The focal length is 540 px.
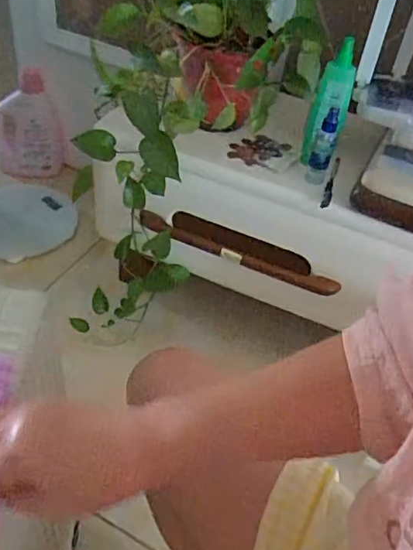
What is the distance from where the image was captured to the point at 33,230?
1.165m

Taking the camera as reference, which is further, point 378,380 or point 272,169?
point 272,169

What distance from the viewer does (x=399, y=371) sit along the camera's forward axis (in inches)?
13.21

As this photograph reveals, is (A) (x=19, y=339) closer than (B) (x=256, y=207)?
Yes

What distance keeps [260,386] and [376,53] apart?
0.751 meters

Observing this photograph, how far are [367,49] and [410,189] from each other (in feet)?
1.089

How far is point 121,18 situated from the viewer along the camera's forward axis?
0.704 metres

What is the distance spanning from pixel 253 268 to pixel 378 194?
24.2 cm

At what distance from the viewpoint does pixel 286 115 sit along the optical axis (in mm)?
811

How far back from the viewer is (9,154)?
1239 mm

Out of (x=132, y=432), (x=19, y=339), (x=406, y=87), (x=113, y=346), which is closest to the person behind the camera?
(x=132, y=432)

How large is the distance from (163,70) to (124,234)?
0.371m

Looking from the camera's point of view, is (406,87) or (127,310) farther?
(127,310)

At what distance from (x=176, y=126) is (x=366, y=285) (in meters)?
0.378

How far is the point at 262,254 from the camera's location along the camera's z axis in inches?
34.47

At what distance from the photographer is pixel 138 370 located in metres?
0.599

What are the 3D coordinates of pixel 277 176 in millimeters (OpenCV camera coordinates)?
(109, -151, 818)

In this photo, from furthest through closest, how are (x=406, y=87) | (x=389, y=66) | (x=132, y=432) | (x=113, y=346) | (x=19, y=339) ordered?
(x=113, y=346), (x=389, y=66), (x=406, y=87), (x=19, y=339), (x=132, y=432)

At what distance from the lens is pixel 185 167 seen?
81.0cm

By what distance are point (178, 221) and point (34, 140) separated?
20.26 inches

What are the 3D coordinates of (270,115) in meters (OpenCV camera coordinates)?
(0.096, -0.243, 0.808)

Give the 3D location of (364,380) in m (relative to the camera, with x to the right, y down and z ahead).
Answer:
(0.106, 0.070, 0.364)

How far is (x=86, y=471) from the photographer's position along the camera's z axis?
1.098ft
